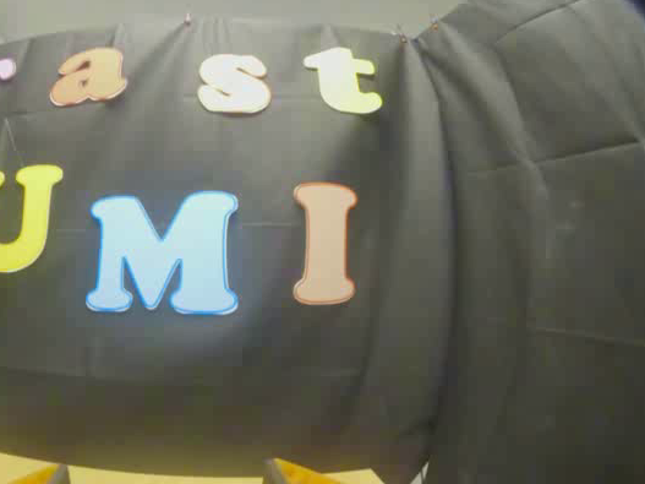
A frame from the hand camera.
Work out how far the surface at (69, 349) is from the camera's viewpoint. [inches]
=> 27.2 in
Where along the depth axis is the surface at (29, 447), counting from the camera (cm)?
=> 57.4 cm
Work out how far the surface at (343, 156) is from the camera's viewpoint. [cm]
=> 115.0 cm
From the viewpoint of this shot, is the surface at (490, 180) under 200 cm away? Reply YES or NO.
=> YES
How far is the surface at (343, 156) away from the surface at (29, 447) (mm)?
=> 1203 mm
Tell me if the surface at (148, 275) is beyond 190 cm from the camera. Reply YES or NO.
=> NO
